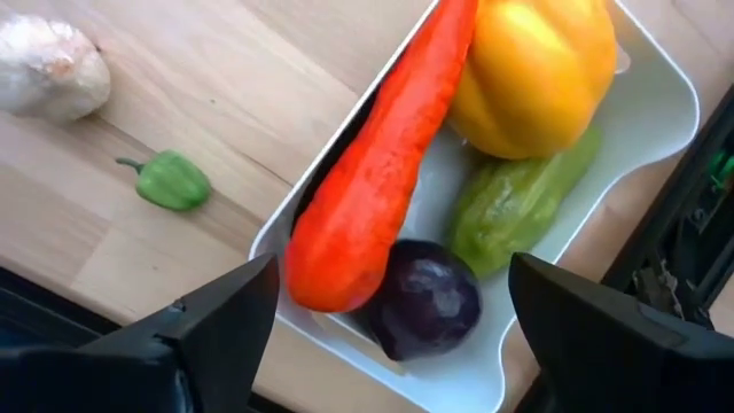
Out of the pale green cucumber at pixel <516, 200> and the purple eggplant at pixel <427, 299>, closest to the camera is the purple eggplant.
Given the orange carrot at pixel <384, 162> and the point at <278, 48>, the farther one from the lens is the point at <278, 48>.
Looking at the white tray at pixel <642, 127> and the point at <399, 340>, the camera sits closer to the point at <399, 340>.
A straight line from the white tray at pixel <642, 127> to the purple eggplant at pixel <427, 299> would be 16.1cm long.
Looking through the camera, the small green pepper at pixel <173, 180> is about 18.8cm away.
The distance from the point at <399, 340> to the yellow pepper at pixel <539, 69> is 13.6cm.
